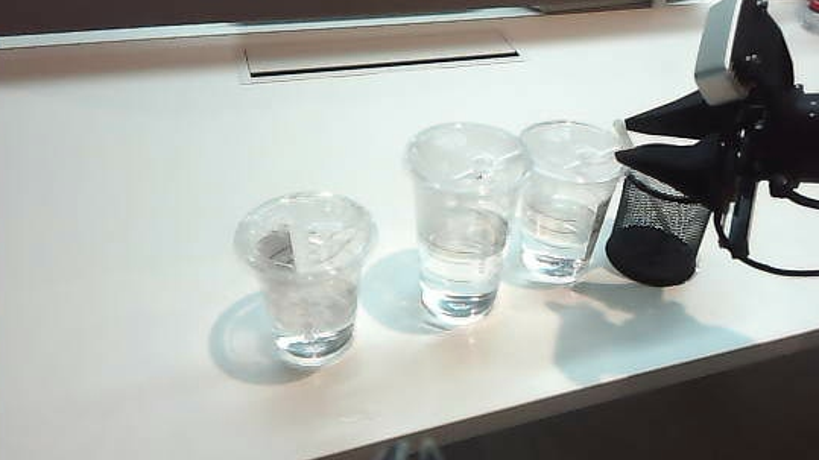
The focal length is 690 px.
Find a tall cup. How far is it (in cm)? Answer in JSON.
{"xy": [468, 167], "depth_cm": 49.5}
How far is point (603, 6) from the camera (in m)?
1.189
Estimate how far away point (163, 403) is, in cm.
48.7
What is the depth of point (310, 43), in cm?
99.0
